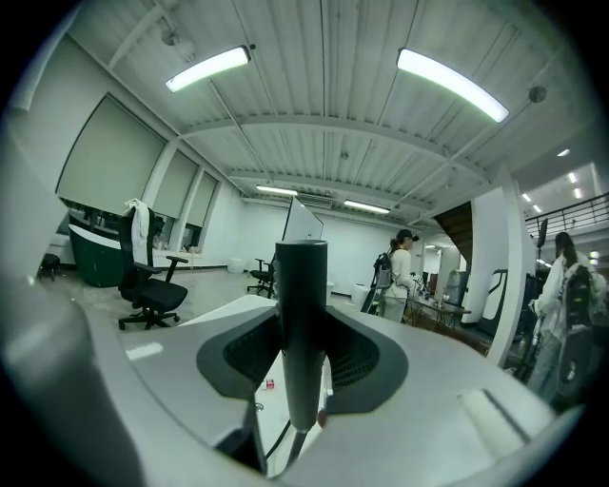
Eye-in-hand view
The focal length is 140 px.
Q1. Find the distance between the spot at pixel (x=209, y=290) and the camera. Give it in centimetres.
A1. about 245 centimetres

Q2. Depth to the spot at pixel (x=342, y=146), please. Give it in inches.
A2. about 84 inches

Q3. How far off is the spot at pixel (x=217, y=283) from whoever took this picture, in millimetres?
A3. about 2910 millimetres

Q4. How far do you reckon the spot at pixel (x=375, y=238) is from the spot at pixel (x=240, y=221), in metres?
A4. about 4.68 metres

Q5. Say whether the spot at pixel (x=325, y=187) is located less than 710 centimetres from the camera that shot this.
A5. yes

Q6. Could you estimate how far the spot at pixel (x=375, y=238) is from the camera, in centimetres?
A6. about 441 centimetres

